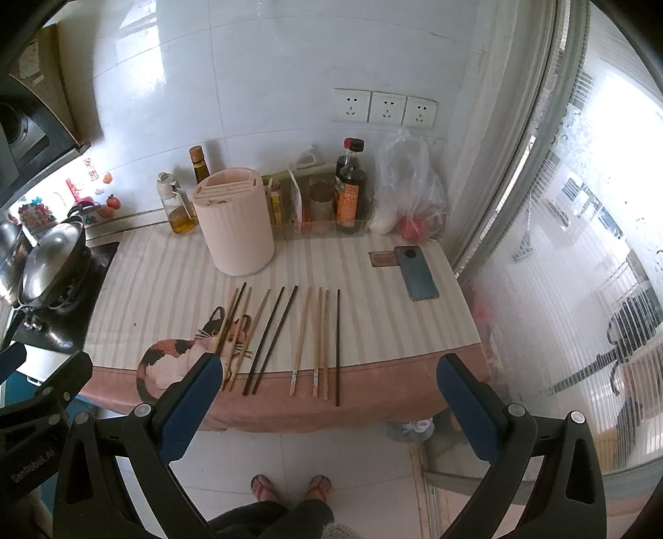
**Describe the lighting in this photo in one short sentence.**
The scene is brightly lit, with strong daylight coming through the window on the right.

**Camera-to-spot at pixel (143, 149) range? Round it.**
47 centimeters.

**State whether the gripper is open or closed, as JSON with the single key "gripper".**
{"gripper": "open"}

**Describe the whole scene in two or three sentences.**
A kitchen counter is covered with a striped cloth that has a pinkish-brown border and a cat picture. Loose chopsticks lie on it in front of a pale pink container, with bottles and a plastic bag along the tiled wall and a dark phone to the right. A stove with metal cookware is on the left, a window is on the right, and someone's feet in sandals show at the bottom.

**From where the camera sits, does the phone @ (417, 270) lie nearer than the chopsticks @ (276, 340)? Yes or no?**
No.

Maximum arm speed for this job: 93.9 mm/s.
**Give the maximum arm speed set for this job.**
93.9 mm/s

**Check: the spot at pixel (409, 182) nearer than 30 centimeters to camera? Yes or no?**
No.

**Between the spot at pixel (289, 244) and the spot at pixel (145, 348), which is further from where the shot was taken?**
The spot at pixel (289, 244).

